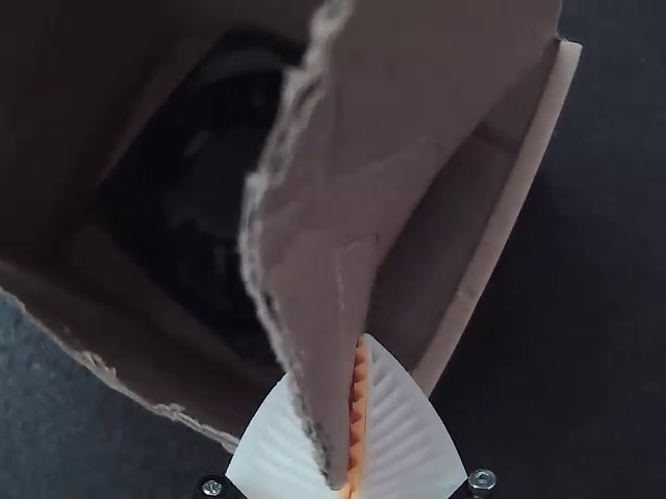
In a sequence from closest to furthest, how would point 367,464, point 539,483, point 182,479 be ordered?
point 367,464 → point 539,483 → point 182,479

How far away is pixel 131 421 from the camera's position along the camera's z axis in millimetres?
218

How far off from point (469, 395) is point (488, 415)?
1.0cm

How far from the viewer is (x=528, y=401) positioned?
0.194m

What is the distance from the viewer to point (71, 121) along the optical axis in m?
0.198

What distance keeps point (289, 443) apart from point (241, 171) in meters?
0.126

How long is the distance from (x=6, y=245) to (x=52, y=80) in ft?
0.217

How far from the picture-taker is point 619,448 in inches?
7.24

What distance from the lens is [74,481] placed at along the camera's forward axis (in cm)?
21.7

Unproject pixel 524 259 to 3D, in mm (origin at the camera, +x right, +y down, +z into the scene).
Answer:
(68, -1, 204)

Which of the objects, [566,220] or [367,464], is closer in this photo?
[367,464]

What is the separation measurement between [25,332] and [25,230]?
66mm

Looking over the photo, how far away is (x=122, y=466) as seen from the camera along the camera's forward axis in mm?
215

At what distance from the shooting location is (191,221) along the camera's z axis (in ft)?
0.703

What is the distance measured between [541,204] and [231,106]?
0.127 metres

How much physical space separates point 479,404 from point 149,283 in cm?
13.4

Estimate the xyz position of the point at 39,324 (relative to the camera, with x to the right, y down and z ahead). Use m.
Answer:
(-0.084, 0.017, 0.137)

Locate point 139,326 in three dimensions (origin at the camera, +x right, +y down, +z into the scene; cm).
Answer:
(-7.6, 2.5, 20.4)

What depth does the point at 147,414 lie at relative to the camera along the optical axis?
217mm

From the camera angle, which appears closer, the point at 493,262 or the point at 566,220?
the point at 493,262

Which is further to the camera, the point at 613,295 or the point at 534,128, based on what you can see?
the point at 613,295

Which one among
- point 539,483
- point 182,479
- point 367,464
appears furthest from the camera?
point 182,479

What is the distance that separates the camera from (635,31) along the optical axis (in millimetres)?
211
